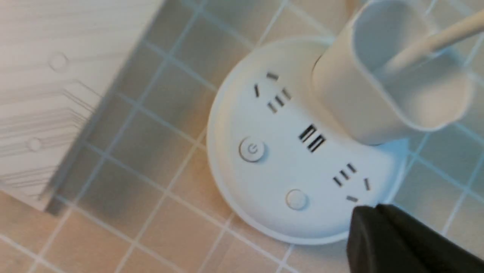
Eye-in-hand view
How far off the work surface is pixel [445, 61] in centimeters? 8.9cm
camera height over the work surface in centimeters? 24.2cm
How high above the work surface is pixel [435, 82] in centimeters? 8.1cm
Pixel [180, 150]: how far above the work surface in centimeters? 0.0cm
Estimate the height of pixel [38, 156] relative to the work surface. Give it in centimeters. 3.7cm
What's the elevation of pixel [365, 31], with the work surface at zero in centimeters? 8.4cm
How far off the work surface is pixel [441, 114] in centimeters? 8.0cm
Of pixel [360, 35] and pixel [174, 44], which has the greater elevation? pixel [360, 35]
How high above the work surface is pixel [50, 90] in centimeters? 3.8cm
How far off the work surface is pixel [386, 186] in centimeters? 2.9cm
